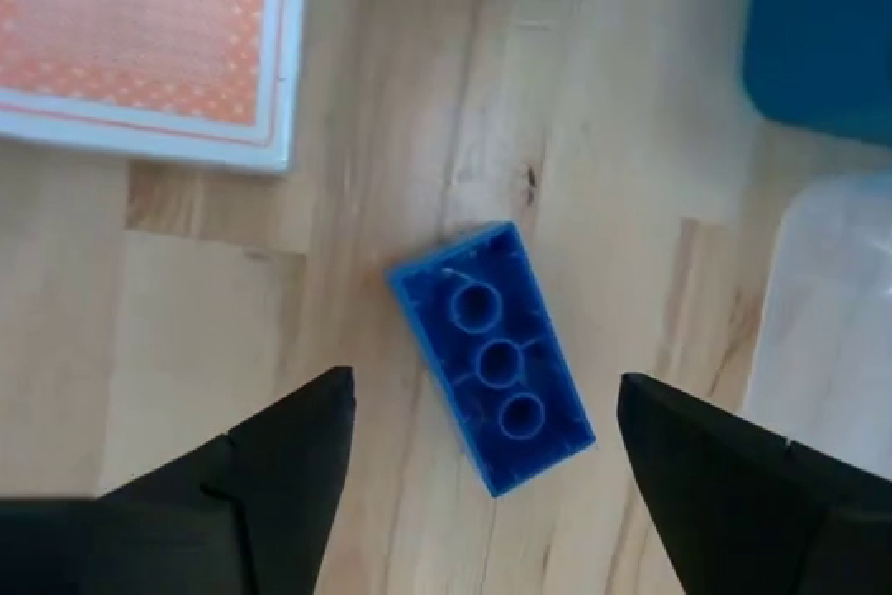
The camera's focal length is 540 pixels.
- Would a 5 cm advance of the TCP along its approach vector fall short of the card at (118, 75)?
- No
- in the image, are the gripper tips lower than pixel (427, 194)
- Yes
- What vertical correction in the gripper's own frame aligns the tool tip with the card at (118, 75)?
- Up: 6.0 cm
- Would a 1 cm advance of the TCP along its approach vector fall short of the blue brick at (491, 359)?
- Yes
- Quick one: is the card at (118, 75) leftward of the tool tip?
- Yes
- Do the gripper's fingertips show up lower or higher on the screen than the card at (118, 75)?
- Lower
